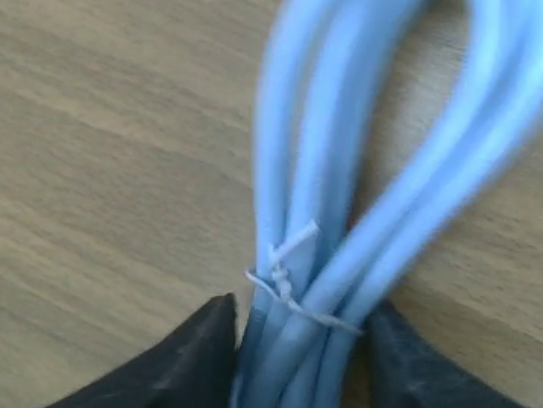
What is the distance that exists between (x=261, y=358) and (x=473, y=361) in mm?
52

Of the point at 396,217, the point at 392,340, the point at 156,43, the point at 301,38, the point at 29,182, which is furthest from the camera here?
the point at 29,182

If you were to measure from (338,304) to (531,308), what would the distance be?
0.151 ft

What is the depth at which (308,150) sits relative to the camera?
0.452 ft

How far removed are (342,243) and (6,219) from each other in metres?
0.115

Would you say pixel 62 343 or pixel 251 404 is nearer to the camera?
pixel 251 404

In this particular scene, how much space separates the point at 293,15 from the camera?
5.98 inches

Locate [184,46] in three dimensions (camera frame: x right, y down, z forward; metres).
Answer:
(-0.023, -0.043, 0.167)

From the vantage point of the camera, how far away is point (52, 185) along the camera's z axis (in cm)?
18.7

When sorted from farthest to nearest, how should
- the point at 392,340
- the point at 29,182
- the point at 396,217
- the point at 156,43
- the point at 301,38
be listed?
1. the point at 29,182
2. the point at 156,43
3. the point at 301,38
4. the point at 396,217
5. the point at 392,340

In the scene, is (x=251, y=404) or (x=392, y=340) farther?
(x=251, y=404)

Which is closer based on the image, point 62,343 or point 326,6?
point 326,6

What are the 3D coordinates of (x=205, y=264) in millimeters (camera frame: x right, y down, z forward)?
(-18, 17, 168)

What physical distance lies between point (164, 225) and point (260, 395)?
0.060 metres

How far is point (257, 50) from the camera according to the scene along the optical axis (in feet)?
0.521

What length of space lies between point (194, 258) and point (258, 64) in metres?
0.056

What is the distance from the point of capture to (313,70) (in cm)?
15.1

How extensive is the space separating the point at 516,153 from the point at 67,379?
0.488 feet

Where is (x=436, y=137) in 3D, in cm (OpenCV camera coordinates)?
(3.5, -1.4, 12.5)

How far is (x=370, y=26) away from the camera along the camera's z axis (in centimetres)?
13.5

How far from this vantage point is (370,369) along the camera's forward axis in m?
0.129

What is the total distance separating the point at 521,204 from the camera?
13.4 cm

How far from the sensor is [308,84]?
0.152 m
